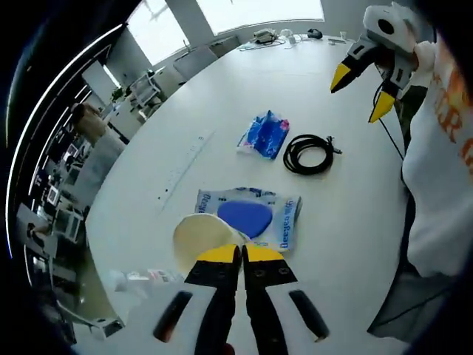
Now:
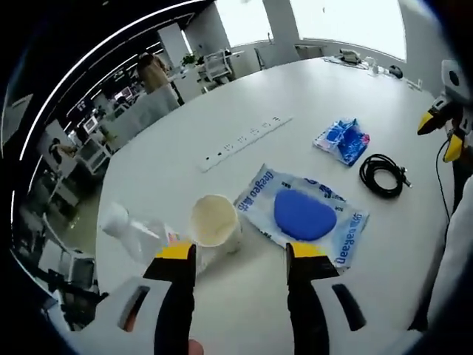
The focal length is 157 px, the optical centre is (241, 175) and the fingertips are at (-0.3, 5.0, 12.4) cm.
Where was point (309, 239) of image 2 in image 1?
[252, 237]
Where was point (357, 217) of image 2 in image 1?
[289, 204]
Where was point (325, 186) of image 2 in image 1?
[254, 188]
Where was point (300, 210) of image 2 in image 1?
[239, 216]
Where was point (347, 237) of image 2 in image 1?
[284, 225]
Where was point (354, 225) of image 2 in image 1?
[288, 212]
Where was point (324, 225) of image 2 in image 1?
[262, 221]
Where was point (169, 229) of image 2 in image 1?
[152, 270]
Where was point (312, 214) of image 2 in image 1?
[249, 215]
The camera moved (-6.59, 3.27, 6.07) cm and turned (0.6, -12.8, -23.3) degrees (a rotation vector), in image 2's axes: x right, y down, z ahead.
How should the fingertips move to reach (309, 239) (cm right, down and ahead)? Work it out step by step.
In image 1: (252, 237)
Lens distortion: too large to triangulate
Depth by eye ≈ 20.1 cm
Right of the camera ≈ 10.0 cm
Down from the camera ≈ 9.3 cm
From the fingertips = (right, down, depth) - fingertips = (10.0, 9.3, 20.1) - (-0.3, 5.0, 12.4) = (10.3, 4.3, 7.7) cm
If I closed now, would that point be between the fingertips? no
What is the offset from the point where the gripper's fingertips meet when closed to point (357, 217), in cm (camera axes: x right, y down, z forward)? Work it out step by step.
In image 1: (289, 204)
Lens distortion: too large to triangulate
Depth by eye ≈ 19.0 cm
Right of the camera ≈ 18.3 cm
Down from the camera ≈ 6.5 cm
From the fingertips = (right, down, depth) - fingertips = (18.3, 6.5, 19.0) - (-0.3, 5.0, 12.4) = (18.6, 1.5, 6.6) cm
If I closed now, would that point be between the fingertips? no
